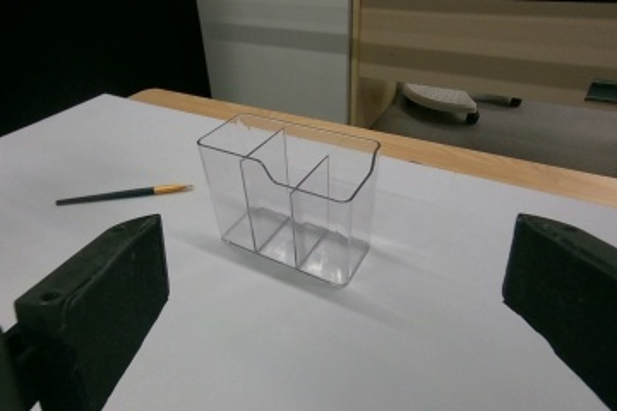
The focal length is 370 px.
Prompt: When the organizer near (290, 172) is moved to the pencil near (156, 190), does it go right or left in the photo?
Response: Left

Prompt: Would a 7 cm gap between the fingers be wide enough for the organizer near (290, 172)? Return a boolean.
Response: False

